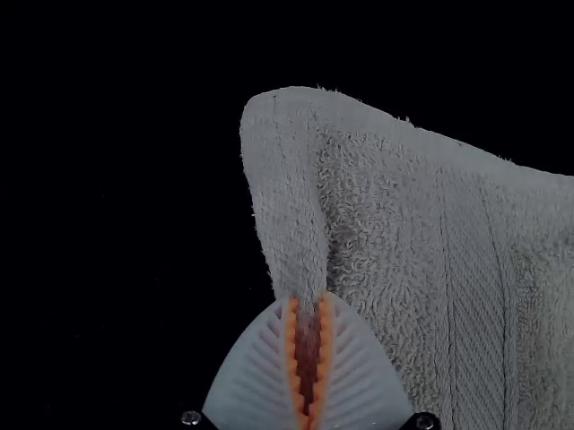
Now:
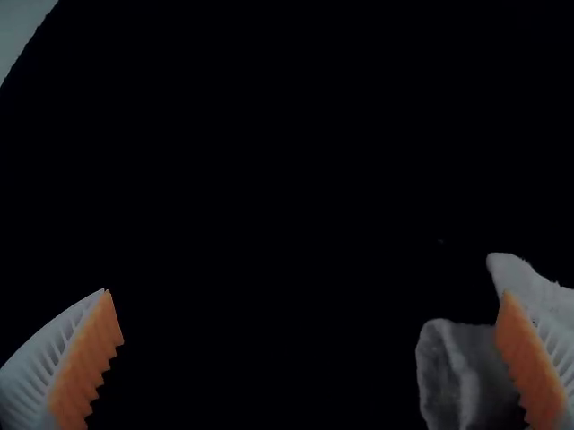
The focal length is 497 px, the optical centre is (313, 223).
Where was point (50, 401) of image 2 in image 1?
on the gripper
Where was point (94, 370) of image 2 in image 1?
on the gripper
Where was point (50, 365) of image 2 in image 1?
on the gripper
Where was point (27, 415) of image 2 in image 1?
on the gripper
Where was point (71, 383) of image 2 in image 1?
on the gripper
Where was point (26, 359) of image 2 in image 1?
on the gripper
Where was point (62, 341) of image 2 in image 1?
on the gripper
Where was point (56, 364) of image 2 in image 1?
on the gripper
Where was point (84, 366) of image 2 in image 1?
on the gripper
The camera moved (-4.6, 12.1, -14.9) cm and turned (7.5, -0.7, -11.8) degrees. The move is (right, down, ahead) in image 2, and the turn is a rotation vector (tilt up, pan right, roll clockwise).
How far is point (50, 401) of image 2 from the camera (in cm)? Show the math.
Same point in image 1: it moves with the camera, so can't triangulate
Estimated depth ≈ 7.6 cm
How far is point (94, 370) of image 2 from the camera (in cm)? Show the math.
Same point in image 1: it moves with the camera, so can't triangulate
Estimated depth ≈ 9.5 cm
